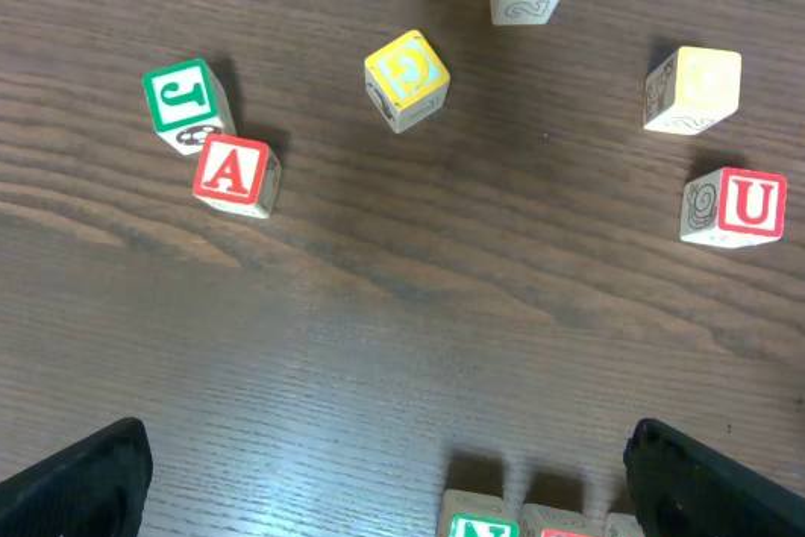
Query: How far ahead of the fingertips is the red-bordered cube near <237, 176>, measured along the gripper's pointing direction?
Result: ~5.8 in.
Query: Please state the horizontal and vertical adjustment that aligns the gripper's axis with the yellow cube near <695, 82>.
Result: Right by 5.7 in, up by 2.1 in.
Query: Should you shift left or right to be lined up with the red-bordered cube near <237, 176>?
Result: Left.
Query: How far ahead along the tool axis is the yellow cube near <695, 82> from the TCP?
Result: ~6.8 in.
Query: If I want the jaws centered on the red-bordered cube near <237, 176> vertically in the wrist view, how far up or down do I go?
Result: Up by 0.5 in.
